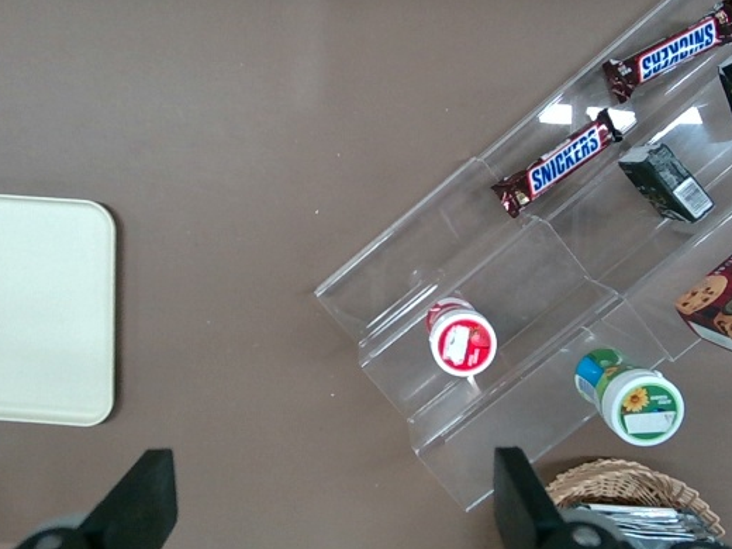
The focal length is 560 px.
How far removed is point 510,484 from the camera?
4.75 inches

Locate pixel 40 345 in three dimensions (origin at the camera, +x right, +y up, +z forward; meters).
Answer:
(-0.363, -0.079, 0.633)

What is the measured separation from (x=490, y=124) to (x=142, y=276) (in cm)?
40.9

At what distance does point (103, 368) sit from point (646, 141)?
61.7 cm

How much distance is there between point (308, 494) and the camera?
0.644 m

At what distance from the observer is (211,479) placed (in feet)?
2.127

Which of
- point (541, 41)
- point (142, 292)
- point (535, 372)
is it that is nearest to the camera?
point (535, 372)

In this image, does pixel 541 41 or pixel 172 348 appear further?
pixel 172 348

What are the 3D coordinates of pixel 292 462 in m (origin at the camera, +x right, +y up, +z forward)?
(-0.083, -0.213, 0.639)

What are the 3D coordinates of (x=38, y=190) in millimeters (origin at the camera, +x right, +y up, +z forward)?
(-354, 91, 611)

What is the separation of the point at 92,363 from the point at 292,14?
437mm

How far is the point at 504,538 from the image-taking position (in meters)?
0.134

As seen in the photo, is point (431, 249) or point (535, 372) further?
point (431, 249)

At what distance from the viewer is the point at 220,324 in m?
0.619

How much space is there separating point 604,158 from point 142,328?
52.4cm

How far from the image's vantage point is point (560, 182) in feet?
1.857

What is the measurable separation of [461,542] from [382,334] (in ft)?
0.856

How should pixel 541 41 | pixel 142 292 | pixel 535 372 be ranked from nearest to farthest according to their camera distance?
pixel 535 372, pixel 541 41, pixel 142 292

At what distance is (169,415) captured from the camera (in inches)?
25.14

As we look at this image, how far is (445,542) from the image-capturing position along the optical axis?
0.643m

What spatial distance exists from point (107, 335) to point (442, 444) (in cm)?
38.2

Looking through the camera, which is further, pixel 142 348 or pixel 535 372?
pixel 142 348

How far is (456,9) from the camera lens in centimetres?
56.4
